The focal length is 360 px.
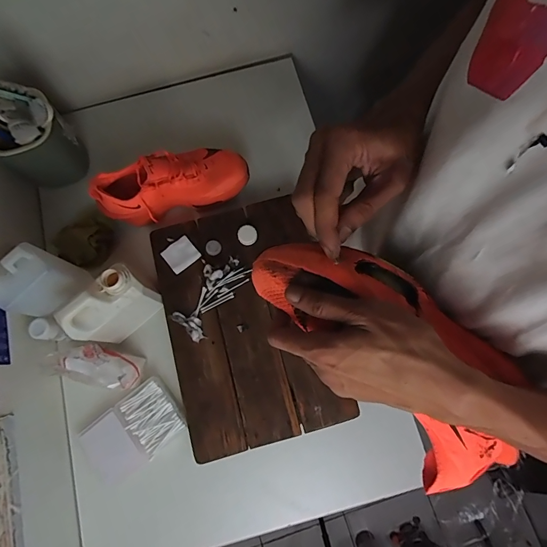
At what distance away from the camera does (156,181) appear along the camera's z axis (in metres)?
0.624

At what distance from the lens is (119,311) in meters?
0.564

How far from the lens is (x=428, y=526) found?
1.236 meters

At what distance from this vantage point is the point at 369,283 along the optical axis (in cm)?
29.0

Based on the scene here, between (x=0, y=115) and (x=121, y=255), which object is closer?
(x=0, y=115)

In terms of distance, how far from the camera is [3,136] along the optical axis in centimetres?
64.0

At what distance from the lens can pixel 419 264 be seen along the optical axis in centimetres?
31.2

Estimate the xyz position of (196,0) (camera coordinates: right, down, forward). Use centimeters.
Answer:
(-14.6, -51.9, 68.8)

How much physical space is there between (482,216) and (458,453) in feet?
0.651

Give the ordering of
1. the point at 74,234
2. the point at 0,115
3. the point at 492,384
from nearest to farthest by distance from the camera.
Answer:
the point at 492,384 < the point at 0,115 < the point at 74,234

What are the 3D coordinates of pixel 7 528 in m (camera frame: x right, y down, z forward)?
(-0.345, 0.331, 0.470)

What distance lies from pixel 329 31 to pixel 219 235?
528mm

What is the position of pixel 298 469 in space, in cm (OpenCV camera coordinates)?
(4.5, 34.7, 63.9)

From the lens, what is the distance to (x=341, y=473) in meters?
0.625

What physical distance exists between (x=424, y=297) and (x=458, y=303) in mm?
27

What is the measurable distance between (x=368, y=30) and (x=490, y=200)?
772 millimetres

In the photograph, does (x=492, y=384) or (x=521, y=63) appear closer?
(x=521, y=63)

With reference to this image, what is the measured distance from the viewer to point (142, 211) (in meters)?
0.674

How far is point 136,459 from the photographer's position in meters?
0.673

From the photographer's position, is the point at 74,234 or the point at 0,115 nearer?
the point at 0,115

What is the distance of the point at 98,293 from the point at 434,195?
18.56 inches

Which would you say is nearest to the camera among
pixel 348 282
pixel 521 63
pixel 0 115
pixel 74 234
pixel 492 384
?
pixel 521 63

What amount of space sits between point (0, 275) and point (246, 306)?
1.201 feet
